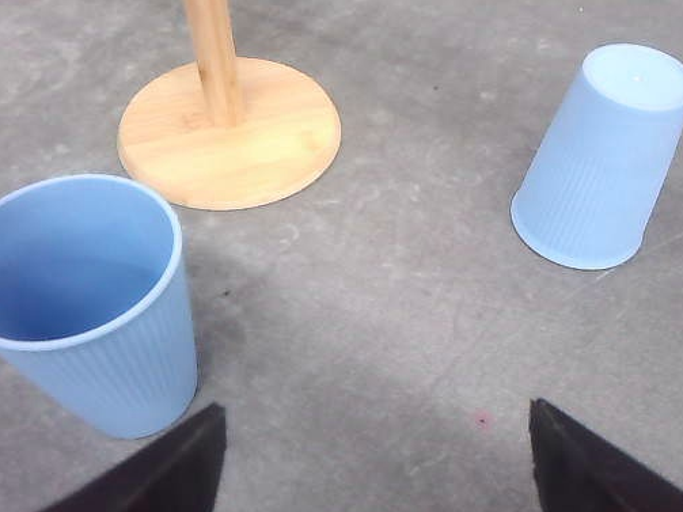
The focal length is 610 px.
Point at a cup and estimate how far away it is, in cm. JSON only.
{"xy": [65, 276], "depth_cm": 27.7}
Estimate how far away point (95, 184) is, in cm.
25.2
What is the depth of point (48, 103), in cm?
44.6
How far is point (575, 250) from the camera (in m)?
0.36
